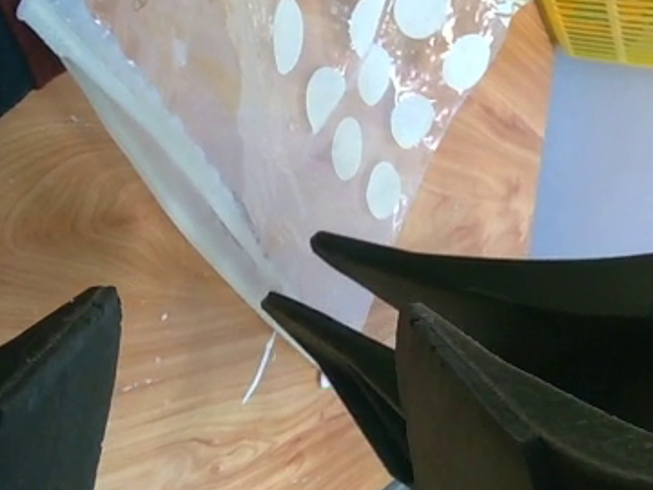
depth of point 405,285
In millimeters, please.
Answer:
234 millimeters.
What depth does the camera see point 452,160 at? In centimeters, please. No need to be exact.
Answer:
It's 49 centimeters away.
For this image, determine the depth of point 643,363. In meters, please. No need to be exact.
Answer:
0.19 meters or so.
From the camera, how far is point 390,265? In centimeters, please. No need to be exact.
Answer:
Maybe 23 centimeters.
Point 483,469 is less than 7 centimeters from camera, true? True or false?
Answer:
False.
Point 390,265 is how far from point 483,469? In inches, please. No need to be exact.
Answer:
Roughly 6 inches in a straight line.
